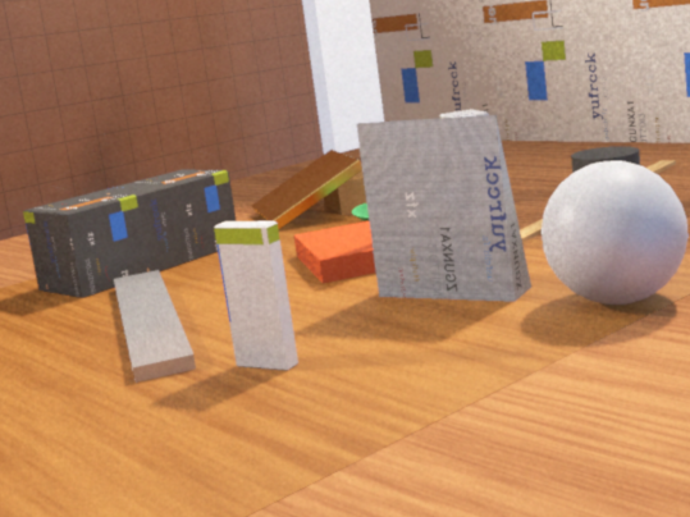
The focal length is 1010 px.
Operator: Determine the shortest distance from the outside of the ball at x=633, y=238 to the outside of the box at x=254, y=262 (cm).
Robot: Approximately 12.7 centimeters
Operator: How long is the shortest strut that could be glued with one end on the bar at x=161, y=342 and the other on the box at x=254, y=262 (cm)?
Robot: Approximately 2.1 centimeters
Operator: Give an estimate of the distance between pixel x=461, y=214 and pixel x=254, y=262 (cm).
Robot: Approximately 12.1 centimeters
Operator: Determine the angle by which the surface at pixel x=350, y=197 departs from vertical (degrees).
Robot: Approximately 0 degrees
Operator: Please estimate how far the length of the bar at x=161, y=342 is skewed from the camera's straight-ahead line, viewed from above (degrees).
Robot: Approximately 13 degrees
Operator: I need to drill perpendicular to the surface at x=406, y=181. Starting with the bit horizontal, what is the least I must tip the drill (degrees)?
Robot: Approximately 0 degrees
